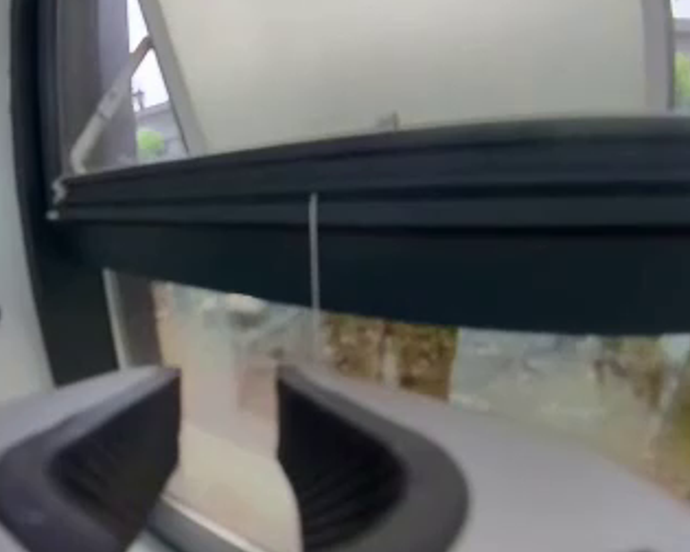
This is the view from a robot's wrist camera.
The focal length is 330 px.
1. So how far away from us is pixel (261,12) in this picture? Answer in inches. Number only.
16.6
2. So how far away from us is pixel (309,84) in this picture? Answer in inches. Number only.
19.1
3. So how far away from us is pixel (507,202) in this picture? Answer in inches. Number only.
7.8
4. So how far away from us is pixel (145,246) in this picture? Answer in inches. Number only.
12.0
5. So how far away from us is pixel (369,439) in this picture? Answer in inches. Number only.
3.0
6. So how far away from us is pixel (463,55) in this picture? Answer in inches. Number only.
16.5
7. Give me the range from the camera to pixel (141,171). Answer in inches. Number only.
10.6
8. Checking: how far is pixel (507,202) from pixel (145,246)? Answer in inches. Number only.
12.7
